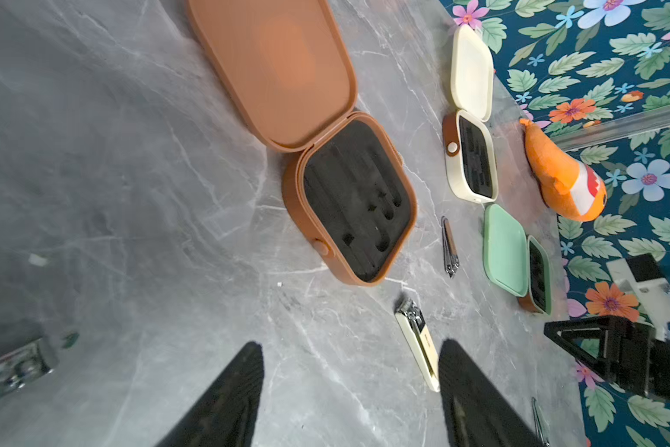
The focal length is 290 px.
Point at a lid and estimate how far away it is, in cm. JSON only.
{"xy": [472, 66], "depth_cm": 39.7}
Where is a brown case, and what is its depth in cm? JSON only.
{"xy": [262, 21], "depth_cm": 17.6}
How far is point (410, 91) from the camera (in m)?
0.328
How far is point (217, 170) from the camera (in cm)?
16.7
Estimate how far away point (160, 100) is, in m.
0.153
